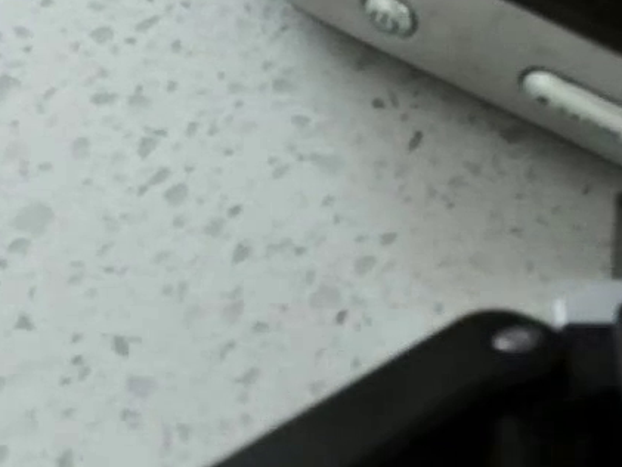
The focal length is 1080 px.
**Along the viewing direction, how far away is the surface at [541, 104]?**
Maybe 17.6 centimeters.

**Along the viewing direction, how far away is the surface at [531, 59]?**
Maybe 16.9 centimeters.

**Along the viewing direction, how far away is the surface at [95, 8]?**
Maybe 20.0 centimeters.

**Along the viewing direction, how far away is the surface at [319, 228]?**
Maybe 18.1 centimeters.

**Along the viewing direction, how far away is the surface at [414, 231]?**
Maybe 18.1 centimeters.

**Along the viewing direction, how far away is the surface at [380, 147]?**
Maybe 18.9 centimeters.

